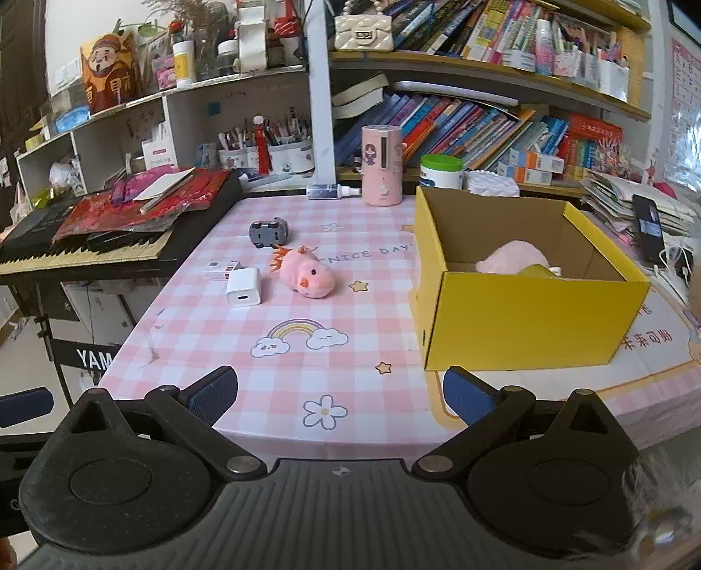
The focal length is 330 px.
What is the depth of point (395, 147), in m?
0.589
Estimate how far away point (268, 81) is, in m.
0.828
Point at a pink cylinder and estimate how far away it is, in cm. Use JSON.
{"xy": [381, 165], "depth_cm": 60.5}
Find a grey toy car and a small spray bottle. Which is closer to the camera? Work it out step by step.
Grey toy car: at (268, 231), depth ~ 51.7 cm
Small spray bottle: at (331, 191), depth ~ 68.8 cm
Compare the depths: 51.7 < 68.8
Closer: grey toy car
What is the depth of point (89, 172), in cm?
79.8
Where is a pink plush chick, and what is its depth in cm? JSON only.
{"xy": [306, 277], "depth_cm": 39.5}
